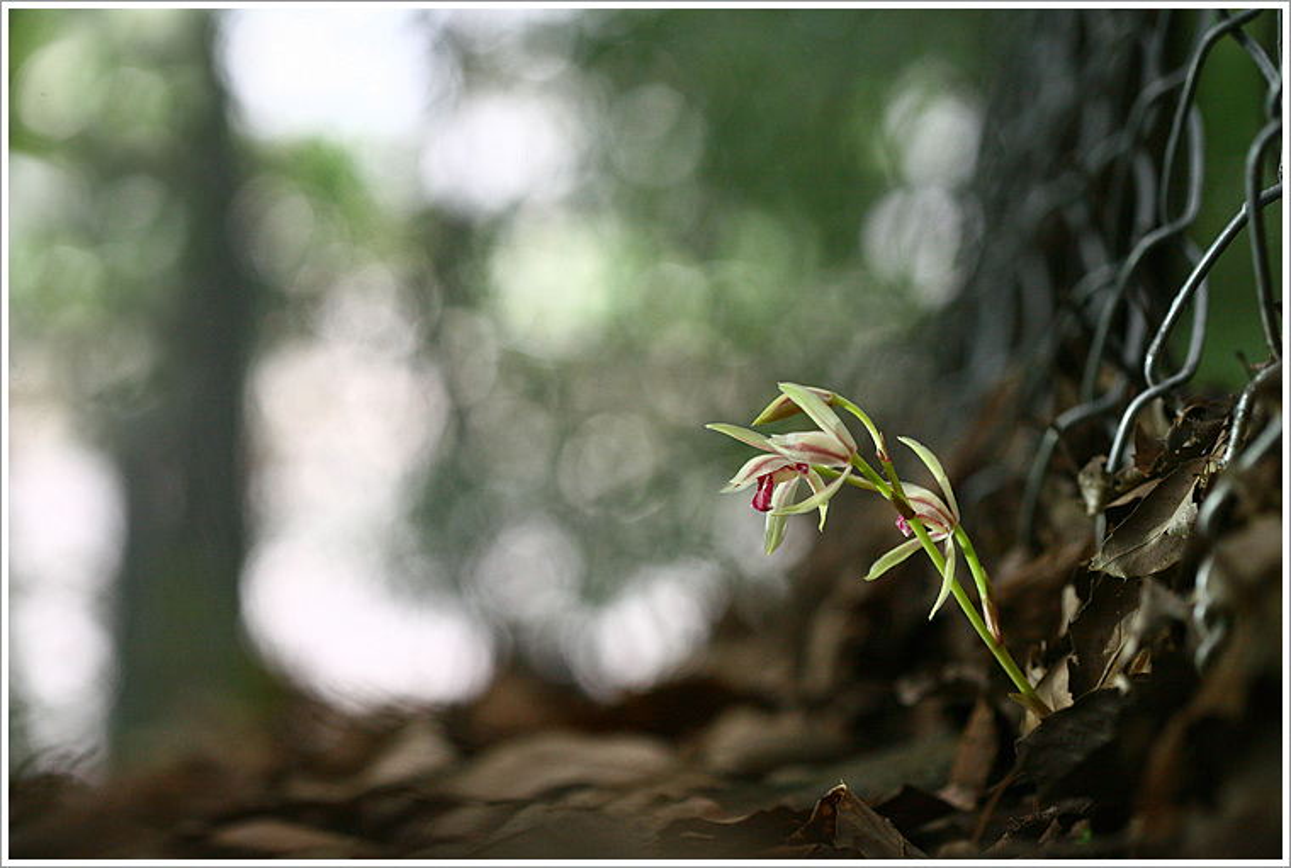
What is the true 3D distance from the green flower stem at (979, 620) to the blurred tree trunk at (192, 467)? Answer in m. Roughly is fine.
1.38m
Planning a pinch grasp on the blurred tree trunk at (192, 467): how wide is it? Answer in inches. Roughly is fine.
7in
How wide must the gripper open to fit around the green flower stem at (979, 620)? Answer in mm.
3mm
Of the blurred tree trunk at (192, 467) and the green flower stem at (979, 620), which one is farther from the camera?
the blurred tree trunk
